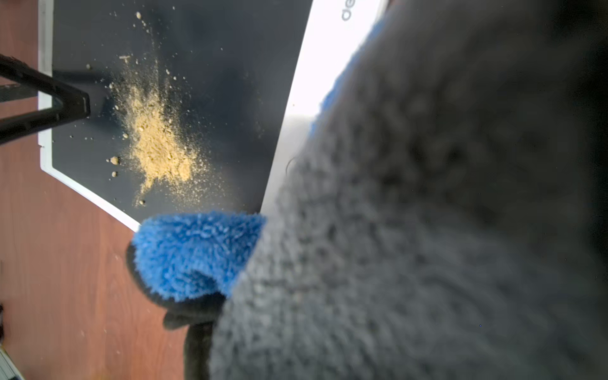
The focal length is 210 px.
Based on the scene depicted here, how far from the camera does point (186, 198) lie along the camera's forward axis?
12.1 centimetres

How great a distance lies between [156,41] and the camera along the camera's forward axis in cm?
11.5

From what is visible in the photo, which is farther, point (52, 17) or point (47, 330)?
point (47, 330)

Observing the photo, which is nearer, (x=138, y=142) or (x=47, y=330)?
(x=138, y=142)

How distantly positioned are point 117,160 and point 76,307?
145 mm

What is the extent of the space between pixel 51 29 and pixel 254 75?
0.174 m

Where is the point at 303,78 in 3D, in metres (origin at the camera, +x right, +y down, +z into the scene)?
(0.002, -0.042, 0.088)

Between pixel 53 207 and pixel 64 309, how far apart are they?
92mm

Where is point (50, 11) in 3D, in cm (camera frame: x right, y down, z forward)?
(-17.3, -11.6, 14.8)

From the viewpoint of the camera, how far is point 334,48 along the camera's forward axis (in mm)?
82

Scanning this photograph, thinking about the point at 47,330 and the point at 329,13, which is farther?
the point at 47,330

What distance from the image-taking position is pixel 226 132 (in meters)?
0.106

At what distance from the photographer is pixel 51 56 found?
0.507ft

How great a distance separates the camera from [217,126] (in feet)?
0.353

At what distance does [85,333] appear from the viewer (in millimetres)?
187

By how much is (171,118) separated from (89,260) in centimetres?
14.1

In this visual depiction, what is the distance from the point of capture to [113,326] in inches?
6.59

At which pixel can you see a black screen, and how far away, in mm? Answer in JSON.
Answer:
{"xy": [214, 82], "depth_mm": 105}
